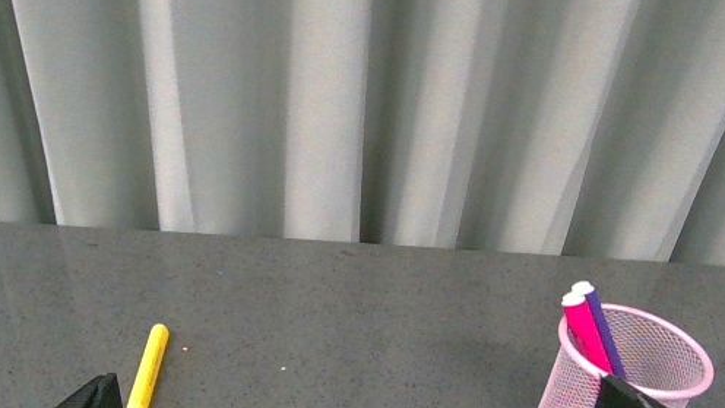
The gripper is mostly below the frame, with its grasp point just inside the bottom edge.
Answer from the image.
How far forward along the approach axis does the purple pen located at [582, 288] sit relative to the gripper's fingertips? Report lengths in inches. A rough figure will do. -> approximately 10 in
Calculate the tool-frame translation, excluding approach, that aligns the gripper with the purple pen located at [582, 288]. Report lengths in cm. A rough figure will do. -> right: 18 cm; down: 13 cm
